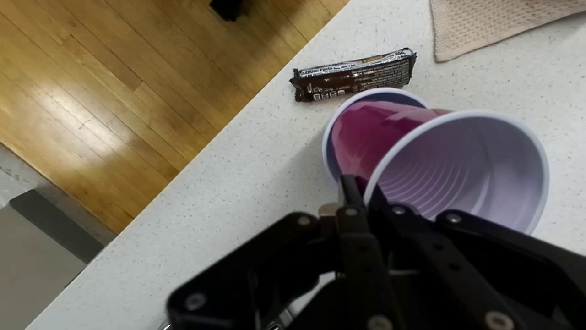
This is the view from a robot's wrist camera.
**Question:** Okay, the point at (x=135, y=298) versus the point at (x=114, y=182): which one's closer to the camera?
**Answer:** the point at (x=135, y=298)

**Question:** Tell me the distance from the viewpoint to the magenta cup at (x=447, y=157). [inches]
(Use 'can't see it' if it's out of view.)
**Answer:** 8.6 in

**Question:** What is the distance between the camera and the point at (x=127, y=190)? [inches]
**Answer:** 51.1 in

